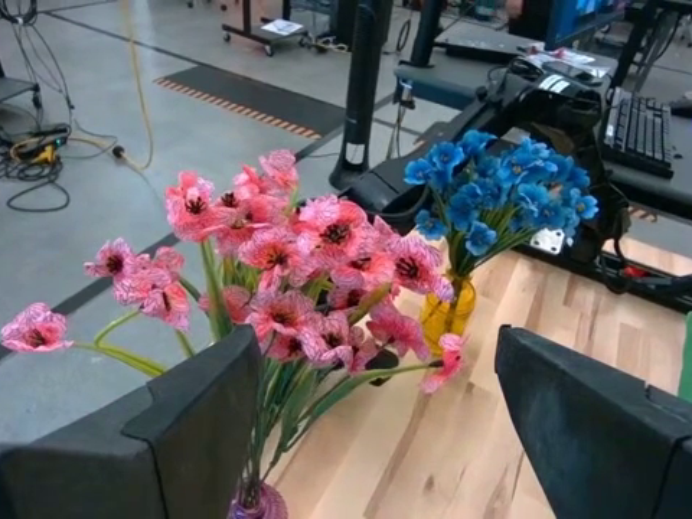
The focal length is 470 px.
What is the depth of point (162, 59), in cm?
368.8
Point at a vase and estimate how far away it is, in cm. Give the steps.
Position in the image: (443, 317)
Edge pixels: (426, 304), (466, 324)
Span in the image = √((466 − 426)² + (324 − 304)²) = 45 px
Actual span ≈ 6.0 cm
Depth = focal length × actual span ÷ span in the image = 470 × 6.0 ÷ 45 = 62.7 cm
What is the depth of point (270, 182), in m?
0.265
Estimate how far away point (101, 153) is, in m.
2.562
